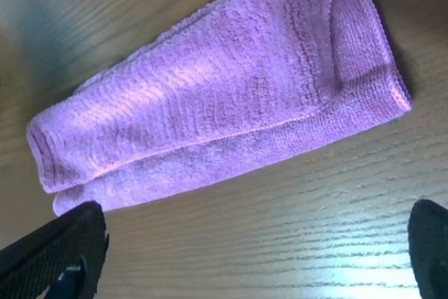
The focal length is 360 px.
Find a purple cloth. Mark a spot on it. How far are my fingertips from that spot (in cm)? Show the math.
Where the fingertips would meet: pixel (250, 230), depth ~ 9.5 cm
Purple cloth: pixel (266, 79), depth ~ 20.1 cm
Forward = object depth - fingertip depth = 20.1 - 9.5 = 10.6 cm
Right of the fingertips ~ 0.8 cm
Down from the fingertips ~ -4.5 cm
Distance = sqrt(forward**2 + right**2 + down**2) = sqrt(10.6**2 + 0.8**2 + (-4.5)**2) = 11.5 cm
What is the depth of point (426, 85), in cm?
17.2
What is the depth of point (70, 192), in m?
0.308
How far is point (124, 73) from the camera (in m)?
0.252
